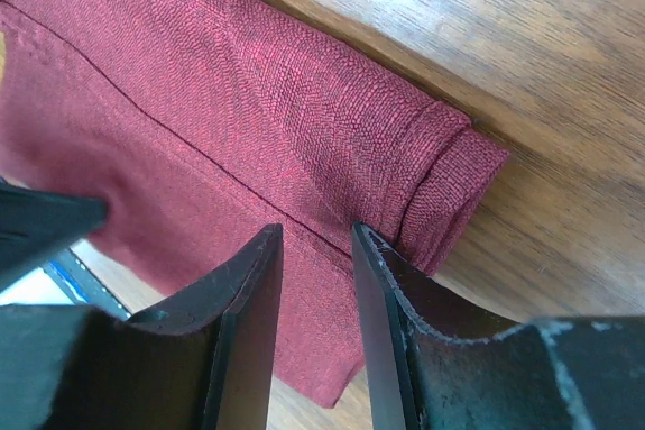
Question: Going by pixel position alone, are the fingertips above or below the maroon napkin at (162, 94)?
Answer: The fingertips appear below the maroon napkin at (162, 94) in the camera image.

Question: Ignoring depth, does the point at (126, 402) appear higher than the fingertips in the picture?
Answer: No.

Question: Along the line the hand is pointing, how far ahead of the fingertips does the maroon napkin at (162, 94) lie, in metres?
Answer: Still 0.059 m.

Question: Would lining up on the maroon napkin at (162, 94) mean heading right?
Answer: no

